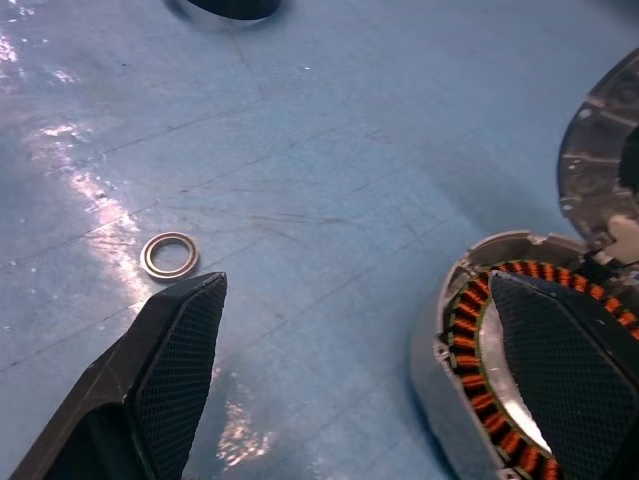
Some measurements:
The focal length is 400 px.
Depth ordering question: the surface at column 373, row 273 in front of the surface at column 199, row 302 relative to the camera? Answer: No.
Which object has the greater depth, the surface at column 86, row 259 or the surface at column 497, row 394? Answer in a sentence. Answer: That would be the surface at column 86, row 259.
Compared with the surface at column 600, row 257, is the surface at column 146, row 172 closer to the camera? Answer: No.
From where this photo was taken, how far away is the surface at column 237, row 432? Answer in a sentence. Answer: It's 5.0 inches away.
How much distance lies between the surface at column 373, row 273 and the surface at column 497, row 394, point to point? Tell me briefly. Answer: roughly 2.6 inches
